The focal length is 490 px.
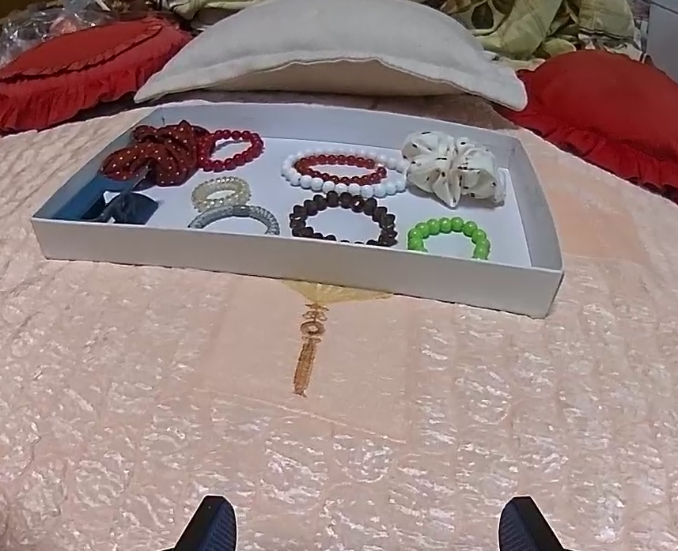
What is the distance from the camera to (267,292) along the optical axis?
269 millimetres

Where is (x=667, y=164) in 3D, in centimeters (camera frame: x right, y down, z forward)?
(34.7, -14.1, 43.4)

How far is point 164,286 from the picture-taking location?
10.68 inches

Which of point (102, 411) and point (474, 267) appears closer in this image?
point (102, 411)

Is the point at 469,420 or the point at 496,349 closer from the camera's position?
the point at 469,420

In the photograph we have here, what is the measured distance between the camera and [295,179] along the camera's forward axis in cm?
35.9

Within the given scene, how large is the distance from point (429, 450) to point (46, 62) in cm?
64.8

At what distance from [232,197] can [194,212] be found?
29 mm

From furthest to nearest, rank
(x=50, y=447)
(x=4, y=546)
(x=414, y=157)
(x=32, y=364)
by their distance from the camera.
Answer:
(x=414, y=157)
(x=32, y=364)
(x=50, y=447)
(x=4, y=546)

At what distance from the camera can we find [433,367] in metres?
0.231

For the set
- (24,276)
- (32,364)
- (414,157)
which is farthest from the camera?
(414,157)

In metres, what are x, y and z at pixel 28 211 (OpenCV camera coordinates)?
(-0.258, -0.067, 0.350)

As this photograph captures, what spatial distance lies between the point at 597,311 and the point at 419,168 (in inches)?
6.15

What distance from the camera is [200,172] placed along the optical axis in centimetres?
38.0

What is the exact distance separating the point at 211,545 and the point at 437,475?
0.400ft

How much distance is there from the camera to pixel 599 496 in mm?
174

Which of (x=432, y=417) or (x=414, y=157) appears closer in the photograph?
(x=432, y=417)

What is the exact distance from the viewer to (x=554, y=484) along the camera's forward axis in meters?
0.179

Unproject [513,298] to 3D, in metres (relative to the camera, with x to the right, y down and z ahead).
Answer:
(0.096, 0.010, 0.259)

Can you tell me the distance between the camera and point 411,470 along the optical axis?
0.185 meters

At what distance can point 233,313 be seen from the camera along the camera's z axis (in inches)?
10.05

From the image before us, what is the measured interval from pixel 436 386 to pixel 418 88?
1.203 ft

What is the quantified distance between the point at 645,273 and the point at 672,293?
0.025 m
